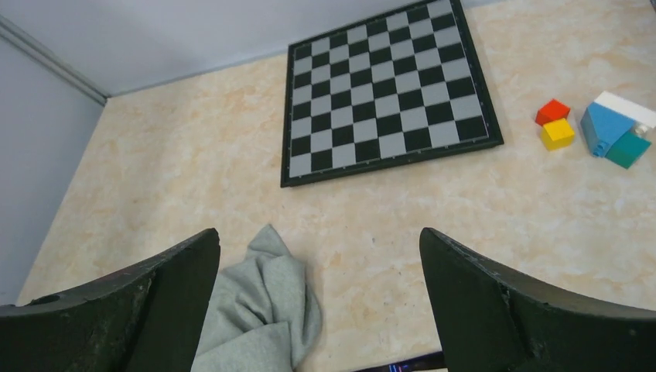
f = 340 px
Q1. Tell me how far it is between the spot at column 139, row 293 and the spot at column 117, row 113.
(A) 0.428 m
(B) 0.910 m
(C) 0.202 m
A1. B

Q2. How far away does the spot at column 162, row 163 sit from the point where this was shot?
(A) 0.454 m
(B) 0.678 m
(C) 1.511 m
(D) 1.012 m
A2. B

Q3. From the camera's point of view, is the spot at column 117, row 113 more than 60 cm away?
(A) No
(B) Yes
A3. B

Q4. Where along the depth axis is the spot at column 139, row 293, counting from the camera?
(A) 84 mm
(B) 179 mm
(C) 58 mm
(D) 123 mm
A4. A

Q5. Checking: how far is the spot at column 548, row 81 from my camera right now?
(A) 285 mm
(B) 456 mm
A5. B

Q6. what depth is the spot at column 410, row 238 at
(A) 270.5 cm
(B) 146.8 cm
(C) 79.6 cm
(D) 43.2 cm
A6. D

